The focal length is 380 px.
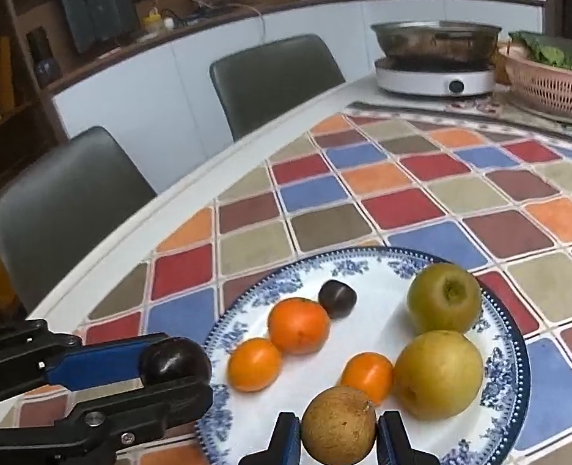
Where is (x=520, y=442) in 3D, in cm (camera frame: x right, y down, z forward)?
(12.9, 11.0, 15.4)

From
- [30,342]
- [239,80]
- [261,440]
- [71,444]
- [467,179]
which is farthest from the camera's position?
[239,80]

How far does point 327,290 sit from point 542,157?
0.37 metres

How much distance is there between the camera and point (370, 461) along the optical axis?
0.559 feet

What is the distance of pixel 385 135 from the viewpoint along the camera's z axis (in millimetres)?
532

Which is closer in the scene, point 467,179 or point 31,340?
point 31,340

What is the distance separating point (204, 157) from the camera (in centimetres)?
120.1

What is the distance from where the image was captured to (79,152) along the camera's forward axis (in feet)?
2.52

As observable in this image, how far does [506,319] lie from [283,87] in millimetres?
816

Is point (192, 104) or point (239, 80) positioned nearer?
point (239, 80)

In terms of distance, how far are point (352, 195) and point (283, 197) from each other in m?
0.08

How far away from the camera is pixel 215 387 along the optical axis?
0.23 meters

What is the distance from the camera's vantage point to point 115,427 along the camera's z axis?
9.8cm

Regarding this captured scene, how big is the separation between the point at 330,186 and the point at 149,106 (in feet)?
2.60

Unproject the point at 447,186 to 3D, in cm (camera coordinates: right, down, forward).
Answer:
(17.2, -5.7, 38.5)

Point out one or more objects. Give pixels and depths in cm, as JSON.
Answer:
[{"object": "brown fruit", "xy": [340, 434], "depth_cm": 10.1}]

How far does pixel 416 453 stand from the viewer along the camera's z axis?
7.9 centimetres

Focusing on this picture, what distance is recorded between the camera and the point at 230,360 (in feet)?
0.74
